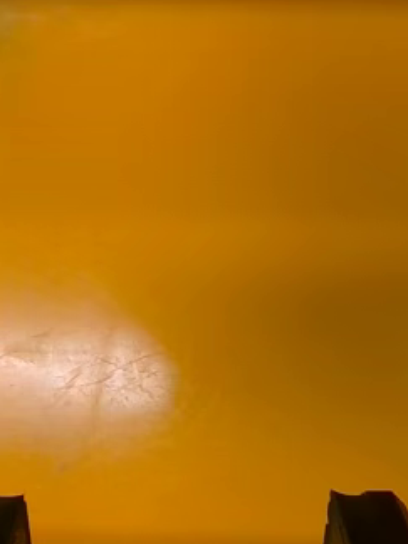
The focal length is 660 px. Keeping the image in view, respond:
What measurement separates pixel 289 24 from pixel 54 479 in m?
0.194

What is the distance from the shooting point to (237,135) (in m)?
0.202

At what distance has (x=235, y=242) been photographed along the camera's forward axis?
22.0cm

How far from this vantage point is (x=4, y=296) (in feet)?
0.754

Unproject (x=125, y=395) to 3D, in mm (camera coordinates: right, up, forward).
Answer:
(-29, -45, 250)

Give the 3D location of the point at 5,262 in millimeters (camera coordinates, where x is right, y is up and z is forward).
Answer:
(-68, 3, 224)

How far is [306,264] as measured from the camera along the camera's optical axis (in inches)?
8.83

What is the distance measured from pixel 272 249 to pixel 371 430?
0.283 ft

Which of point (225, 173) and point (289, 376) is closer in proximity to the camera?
point (225, 173)

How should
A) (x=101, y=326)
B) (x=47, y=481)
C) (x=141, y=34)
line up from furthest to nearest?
1. (x=47, y=481)
2. (x=101, y=326)
3. (x=141, y=34)

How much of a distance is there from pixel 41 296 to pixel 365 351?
116 millimetres

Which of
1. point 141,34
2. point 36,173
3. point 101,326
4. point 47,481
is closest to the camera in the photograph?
point 141,34

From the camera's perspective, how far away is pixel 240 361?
243 millimetres

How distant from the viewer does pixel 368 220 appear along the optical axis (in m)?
0.217

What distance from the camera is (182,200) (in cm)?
21.3

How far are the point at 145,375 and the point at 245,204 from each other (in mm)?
76

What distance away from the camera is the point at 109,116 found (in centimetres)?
19.9

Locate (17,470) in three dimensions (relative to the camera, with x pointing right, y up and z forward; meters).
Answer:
(-0.074, -0.078, 0.268)

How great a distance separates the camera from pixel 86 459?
265mm

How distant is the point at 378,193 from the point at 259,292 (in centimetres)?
5.2

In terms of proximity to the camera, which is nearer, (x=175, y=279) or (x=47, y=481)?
(x=175, y=279)

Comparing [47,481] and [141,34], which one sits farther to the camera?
[47,481]

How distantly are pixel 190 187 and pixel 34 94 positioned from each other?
0.056 meters
